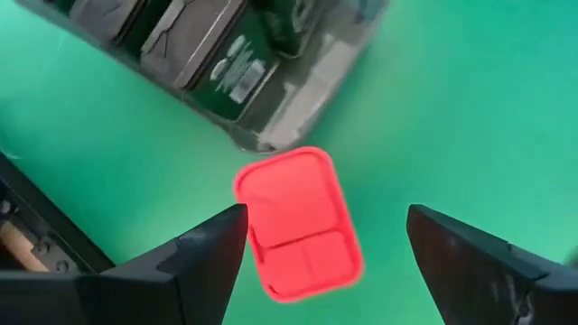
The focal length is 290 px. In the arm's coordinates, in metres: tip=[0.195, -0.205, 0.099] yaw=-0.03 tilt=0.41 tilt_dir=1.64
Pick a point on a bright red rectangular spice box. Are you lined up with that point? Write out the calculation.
Bright red rectangular spice box: at (298, 224)
Spot straight below the gripper: (315, 209)
Gap right in the picture ≈ -0.009 m
Gap up in the picture ≈ -0.007 m
Picture right, in the arm's axes = (cos(yaw), sin(yaw)) = (cos(-0.03), sin(-0.03)) = (1.000, -0.030)
Picture up, in the arm's axes = (-sin(yaw), cos(yaw)) = (0.030, 1.000)
Move = gap right * picture right + gap up * picture up = -0.009 * (1.000, -0.030) + (-0.007) * (0.030, 1.000) = (-0.009, -0.007) m
Goal = tip + move = (0.195, -0.205) + (-0.009, -0.007) = (0.186, -0.212) m
Length of the move = sqrt((-0.009)^2 + (-0.007)^2) = 0.011 m
Lined up (within 0.02 m)? 0.011 < 0.02, so yes
